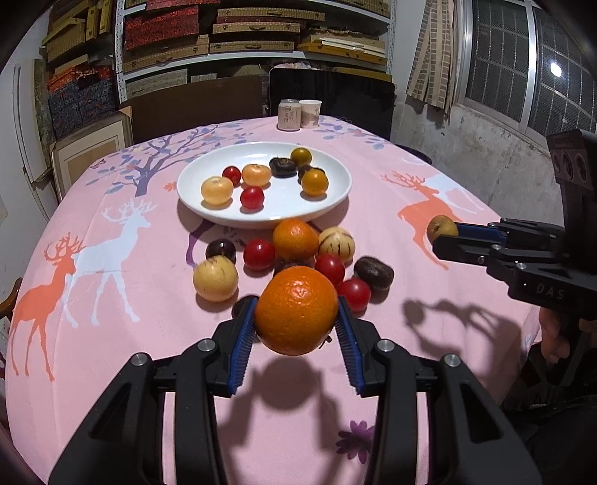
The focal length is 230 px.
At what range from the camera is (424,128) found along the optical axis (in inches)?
53.85

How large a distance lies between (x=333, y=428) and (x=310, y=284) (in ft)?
0.37

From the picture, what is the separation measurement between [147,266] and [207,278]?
0.10 m

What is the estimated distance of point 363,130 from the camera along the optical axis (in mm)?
620

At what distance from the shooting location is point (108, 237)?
0.24m

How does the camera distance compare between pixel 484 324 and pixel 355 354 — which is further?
pixel 484 324

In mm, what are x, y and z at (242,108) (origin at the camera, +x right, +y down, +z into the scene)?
(-326, -854, 1218)

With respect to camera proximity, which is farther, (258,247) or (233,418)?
(258,247)

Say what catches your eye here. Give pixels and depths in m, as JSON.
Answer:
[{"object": "can", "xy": [290, 115], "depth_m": 0.564}, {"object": "paper cup", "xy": [310, 113], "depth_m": 0.591}, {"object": "white plate", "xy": [328, 205], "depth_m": 0.256}]

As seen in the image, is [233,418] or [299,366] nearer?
[233,418]

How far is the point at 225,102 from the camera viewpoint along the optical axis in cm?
115.1

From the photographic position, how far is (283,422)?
125 mm

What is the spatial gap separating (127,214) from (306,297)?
33.2cm

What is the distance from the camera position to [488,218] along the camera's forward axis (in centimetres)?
32.3

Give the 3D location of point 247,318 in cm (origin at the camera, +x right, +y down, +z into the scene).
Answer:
(-2.2, 3.3, 9.9)

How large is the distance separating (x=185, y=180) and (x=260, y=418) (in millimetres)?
314

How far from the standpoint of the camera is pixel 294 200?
1.030 ft

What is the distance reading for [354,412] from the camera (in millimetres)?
130
